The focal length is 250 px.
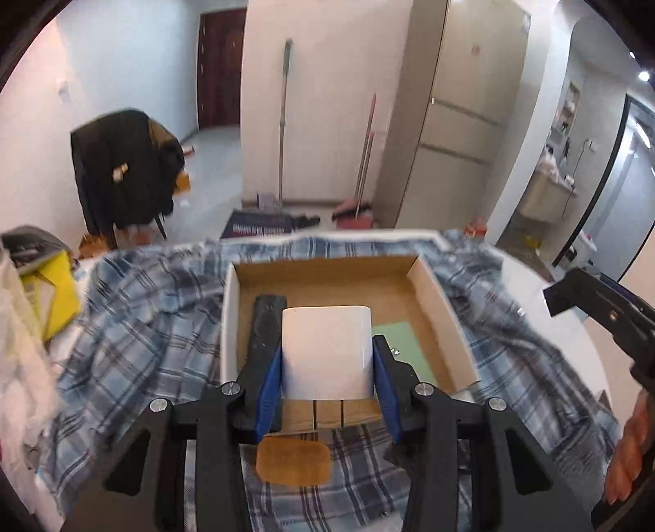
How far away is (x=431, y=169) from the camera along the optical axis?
1.167 meters

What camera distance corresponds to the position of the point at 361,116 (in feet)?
4.374

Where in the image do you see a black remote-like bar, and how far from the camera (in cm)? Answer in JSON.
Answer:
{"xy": [266, 323], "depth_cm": 26.1}

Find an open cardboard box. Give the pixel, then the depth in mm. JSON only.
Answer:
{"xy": [434, 294], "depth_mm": 292}

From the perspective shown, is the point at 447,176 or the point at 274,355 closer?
the point at 274,355

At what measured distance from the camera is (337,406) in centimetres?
22.1

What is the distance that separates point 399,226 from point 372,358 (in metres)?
1.434

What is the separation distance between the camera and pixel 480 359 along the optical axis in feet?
0.896

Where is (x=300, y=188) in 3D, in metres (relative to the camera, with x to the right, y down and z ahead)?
(-0.184, -0.609, 1.666)

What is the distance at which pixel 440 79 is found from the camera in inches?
31.52

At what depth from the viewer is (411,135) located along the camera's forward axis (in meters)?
1.134

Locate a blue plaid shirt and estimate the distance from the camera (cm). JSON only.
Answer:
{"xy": [143, 311], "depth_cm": 23.8}

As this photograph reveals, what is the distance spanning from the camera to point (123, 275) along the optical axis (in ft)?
0.880

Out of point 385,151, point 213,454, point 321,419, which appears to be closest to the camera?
point 213,454

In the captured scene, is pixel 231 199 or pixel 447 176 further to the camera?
pixel 231 199

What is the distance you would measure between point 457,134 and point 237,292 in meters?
1.291

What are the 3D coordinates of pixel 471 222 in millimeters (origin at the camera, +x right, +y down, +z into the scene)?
(972, -360, 1468)

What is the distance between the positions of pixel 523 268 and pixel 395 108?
1328mm

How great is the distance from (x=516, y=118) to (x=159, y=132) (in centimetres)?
211.5

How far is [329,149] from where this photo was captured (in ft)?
4.856

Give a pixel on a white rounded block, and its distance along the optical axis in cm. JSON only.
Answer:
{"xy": [327, 352], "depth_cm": 10.3}

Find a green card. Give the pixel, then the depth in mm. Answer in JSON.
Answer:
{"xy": [398, 344], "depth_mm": 272}
